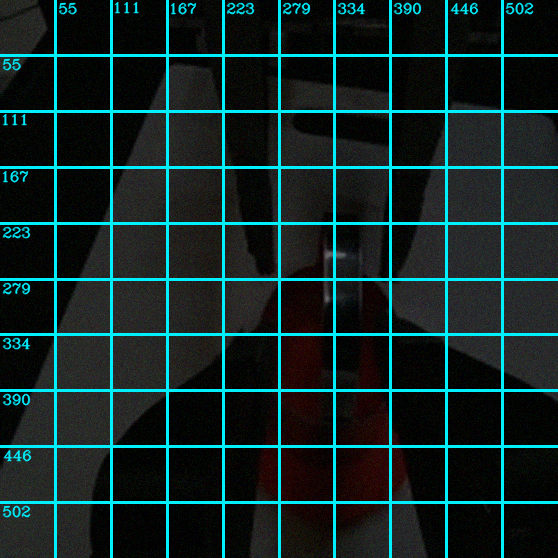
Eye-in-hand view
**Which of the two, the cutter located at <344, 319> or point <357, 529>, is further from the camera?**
Point <357, 529>.

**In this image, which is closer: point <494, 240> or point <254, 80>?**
Point <254, 80>.

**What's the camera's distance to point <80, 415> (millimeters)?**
217 mm.

